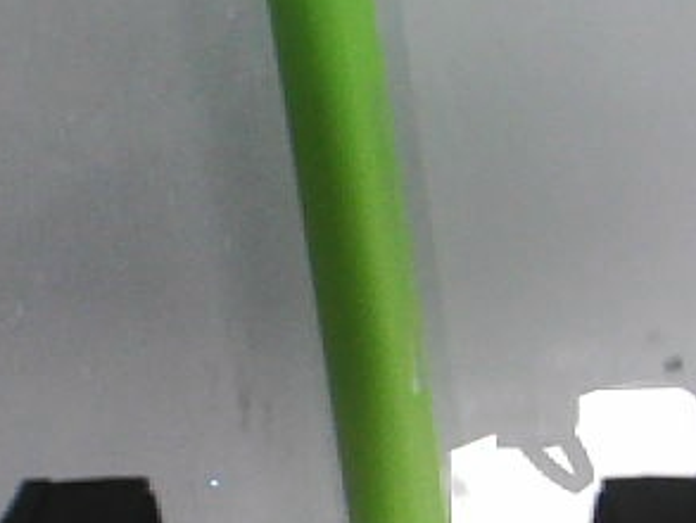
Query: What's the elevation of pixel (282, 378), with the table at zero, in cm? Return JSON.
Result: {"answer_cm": 0.0}
